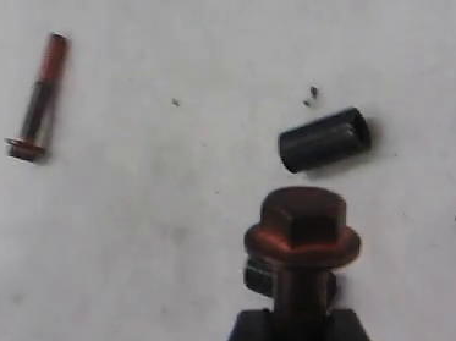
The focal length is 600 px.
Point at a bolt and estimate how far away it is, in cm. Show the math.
Position in the image: (27, 147)
Edge pixels: (23, 159), (49, 35)
Apparent size = sqrt((49 - 23)^2 + (159 - 35)^2) = 127 px
True size: about 7.4 cm
Depth = focal length * true size / apparent size = 600 * 7.4 / 127 = 35.0 cm
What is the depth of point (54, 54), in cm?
34.0
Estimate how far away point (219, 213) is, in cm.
27.3
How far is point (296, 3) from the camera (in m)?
0.266
